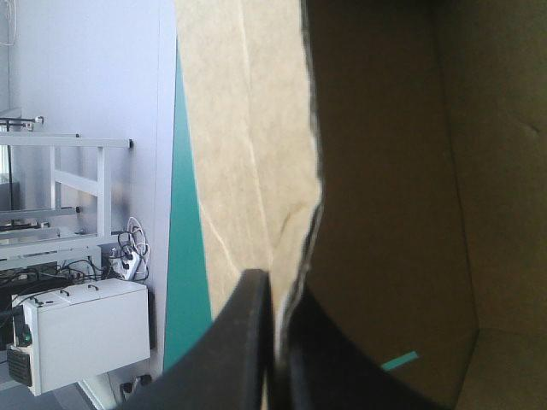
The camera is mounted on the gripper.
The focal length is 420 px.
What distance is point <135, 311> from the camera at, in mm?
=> Its depth is about 2832 millimetres.
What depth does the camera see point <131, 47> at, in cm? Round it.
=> Its depth is about 280 centimetres.
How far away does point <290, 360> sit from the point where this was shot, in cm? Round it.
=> Approximately 7 centimetres.
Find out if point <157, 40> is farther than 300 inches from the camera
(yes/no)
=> no
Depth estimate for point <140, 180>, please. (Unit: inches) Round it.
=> Approximately 112 inches.
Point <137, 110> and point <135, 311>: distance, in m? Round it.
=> Estimated: 1.34 metres.
